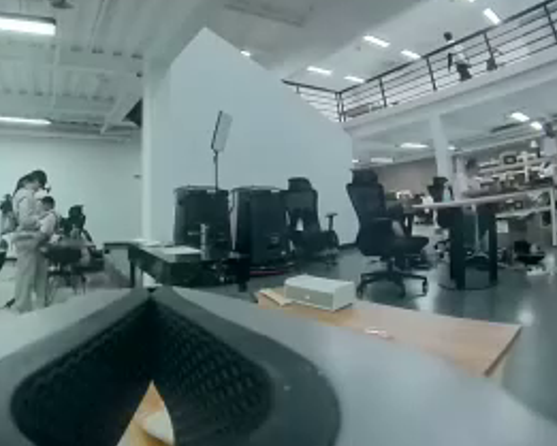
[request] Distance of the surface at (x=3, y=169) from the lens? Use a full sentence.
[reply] Measured from the camera, the surface at (x=3, y=169) is 3.43 meters away.
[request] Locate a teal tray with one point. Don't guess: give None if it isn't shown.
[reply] None
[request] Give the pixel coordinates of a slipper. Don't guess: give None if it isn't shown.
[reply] None
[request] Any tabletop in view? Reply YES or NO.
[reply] YES
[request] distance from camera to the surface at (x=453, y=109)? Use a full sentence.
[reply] The surface at (x=453, y=109) has a depth from the camera of 5.40 meters.
